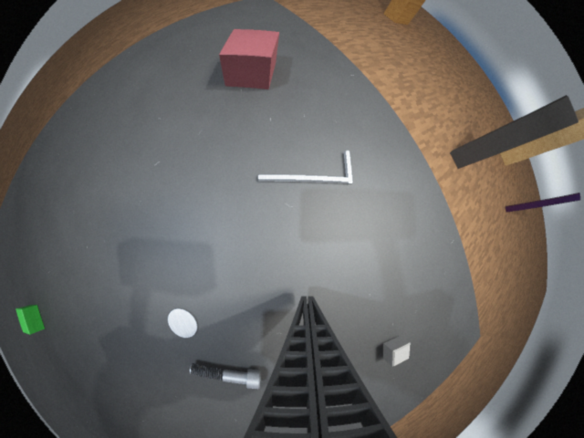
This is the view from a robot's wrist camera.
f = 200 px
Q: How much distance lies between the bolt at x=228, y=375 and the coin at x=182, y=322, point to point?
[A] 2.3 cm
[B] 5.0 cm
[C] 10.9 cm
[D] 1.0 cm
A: [B] 5.0 cm
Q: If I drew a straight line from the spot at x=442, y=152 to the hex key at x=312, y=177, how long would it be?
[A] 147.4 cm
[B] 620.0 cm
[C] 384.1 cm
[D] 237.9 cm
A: [A] 147.4 cm
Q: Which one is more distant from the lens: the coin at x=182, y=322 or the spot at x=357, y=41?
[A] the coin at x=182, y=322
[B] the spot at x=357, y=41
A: [B] the spot at x=357, y=41
